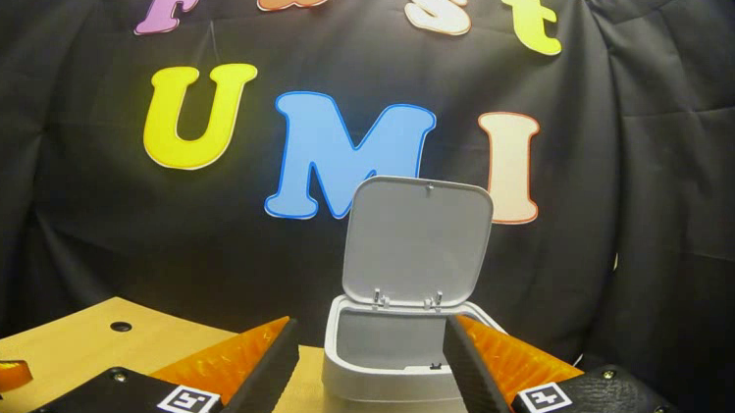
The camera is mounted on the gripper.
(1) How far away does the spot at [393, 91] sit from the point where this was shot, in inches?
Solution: 26.1 in
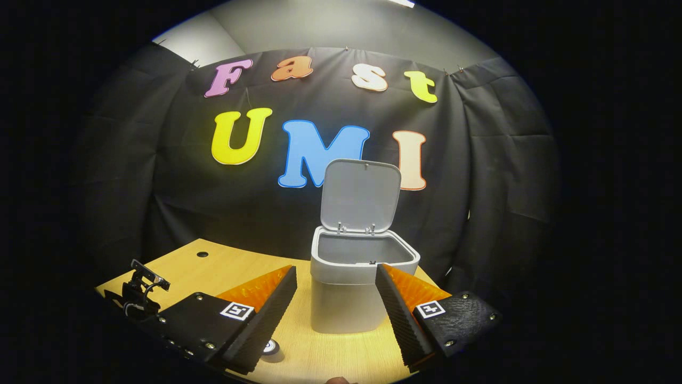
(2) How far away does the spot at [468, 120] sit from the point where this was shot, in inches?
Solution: 25.8 in
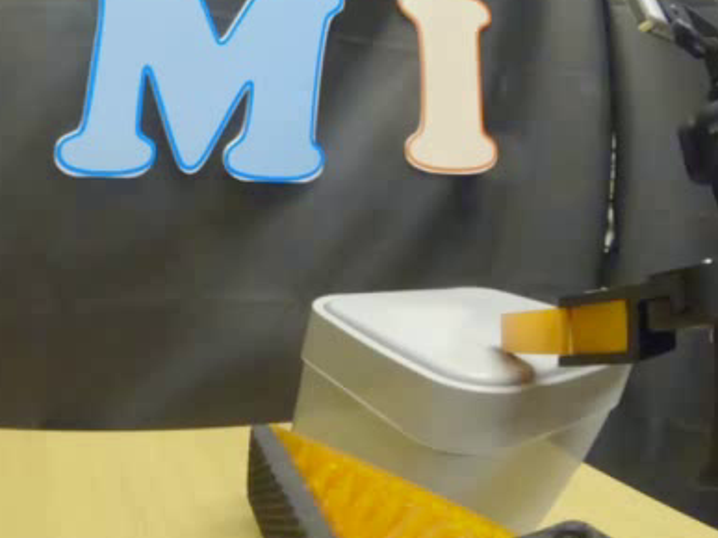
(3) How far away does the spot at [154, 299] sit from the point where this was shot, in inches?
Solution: 23.7 in
